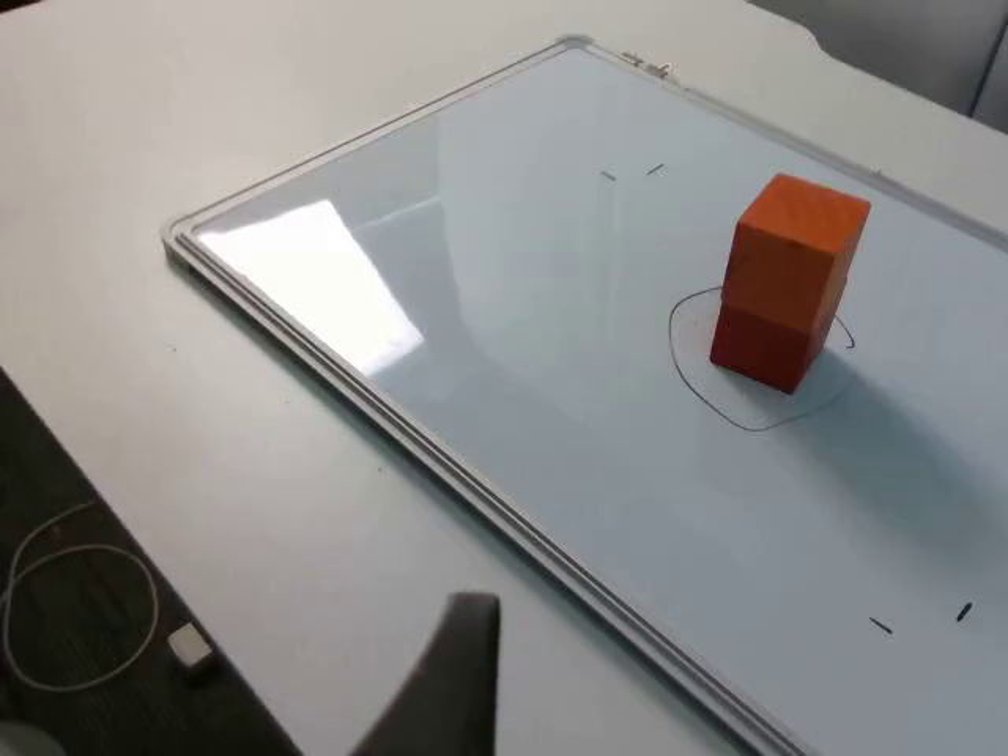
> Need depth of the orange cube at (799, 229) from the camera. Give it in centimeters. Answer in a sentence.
In camera coordinates, the orange cube at (799, 229) has a depth of 46.3 cm.
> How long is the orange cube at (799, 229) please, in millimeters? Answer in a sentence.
In real life, the orange cube at (799, 229) is about 107 mm long.
